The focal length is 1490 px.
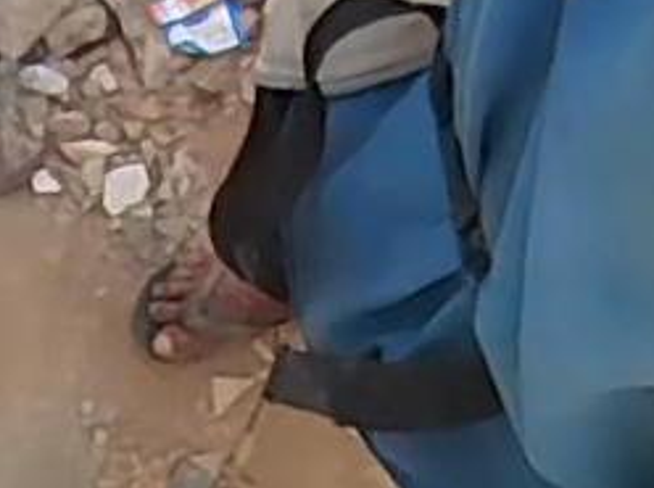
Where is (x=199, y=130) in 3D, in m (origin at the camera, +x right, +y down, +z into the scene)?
(-0.130, -0.115, 1.508)

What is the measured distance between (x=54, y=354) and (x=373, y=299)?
0.98m

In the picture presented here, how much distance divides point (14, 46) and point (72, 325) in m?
0.29

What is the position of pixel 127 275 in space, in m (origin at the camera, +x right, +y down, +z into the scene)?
(-0.198, 0.031, 1.483)

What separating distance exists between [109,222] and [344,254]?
974 millimetres

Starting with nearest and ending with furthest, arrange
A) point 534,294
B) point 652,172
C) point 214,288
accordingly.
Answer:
point 652,172, point 534,294, point 214,288

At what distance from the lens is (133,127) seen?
1.50m

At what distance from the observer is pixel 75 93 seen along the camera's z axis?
1500mm

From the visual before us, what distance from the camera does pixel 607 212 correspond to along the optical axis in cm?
27.7

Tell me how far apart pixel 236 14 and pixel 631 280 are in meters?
1.27

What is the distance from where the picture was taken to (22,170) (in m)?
1.48

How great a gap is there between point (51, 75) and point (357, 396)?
105.9 cm

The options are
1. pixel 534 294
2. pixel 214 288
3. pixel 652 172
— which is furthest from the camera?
pixel 214 288

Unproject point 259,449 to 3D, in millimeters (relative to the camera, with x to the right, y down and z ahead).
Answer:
(-66, 200, 1457)

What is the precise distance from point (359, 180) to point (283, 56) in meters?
0.17

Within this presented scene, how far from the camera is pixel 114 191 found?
58.85 inches

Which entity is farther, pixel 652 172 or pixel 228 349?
pixel 228 349

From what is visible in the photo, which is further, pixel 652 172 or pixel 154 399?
pixel 154 399

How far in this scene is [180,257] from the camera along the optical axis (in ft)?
4.83

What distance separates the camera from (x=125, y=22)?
1499 mm

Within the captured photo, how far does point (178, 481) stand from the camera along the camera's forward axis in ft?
4.74

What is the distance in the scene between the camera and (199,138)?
1.50 meters

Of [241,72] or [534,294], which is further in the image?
[241,72]
